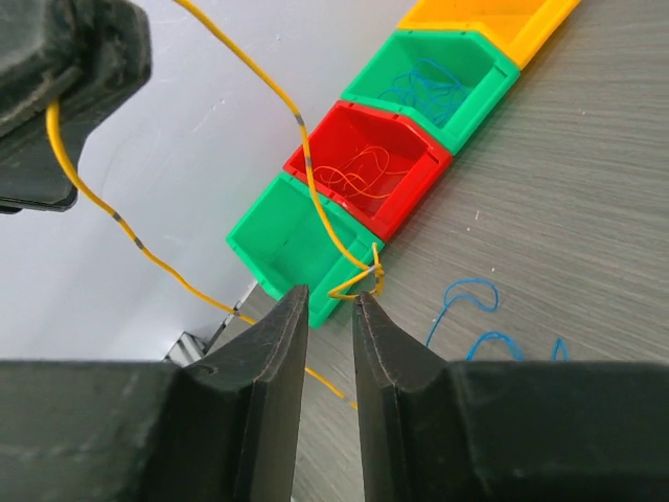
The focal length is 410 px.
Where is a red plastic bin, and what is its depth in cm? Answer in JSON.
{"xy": [389, 159], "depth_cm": 53.7}
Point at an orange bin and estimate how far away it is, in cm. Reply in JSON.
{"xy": [503, 21], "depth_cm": 53.4}
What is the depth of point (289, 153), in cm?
62.2
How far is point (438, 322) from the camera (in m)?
0.39
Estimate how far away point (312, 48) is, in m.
0.58
